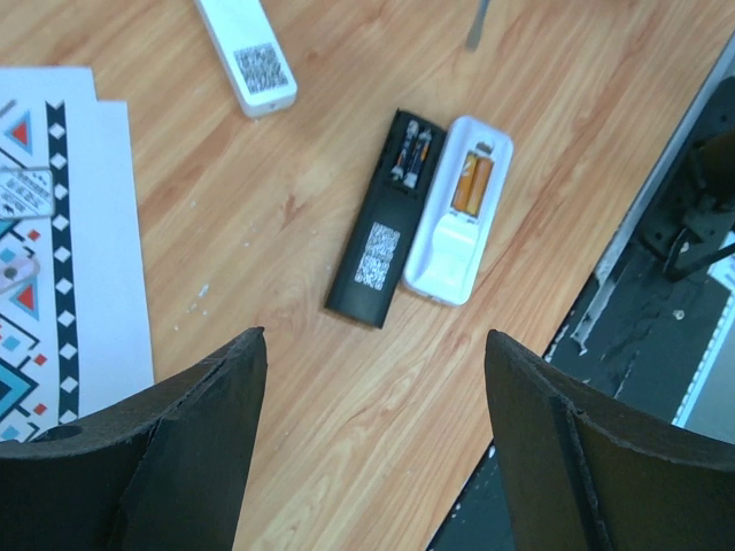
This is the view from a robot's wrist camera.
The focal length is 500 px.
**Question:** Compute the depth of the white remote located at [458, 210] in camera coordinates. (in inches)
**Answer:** 13.0

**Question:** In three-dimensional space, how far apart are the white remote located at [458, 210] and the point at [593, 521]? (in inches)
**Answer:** 10.7

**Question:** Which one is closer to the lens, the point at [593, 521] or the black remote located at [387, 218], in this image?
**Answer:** point at [593, 521]

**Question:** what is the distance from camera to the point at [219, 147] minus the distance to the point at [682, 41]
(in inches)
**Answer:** -4.9

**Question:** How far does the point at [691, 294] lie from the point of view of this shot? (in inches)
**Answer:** 15.4

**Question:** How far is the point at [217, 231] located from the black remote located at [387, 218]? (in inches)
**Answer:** 4.2

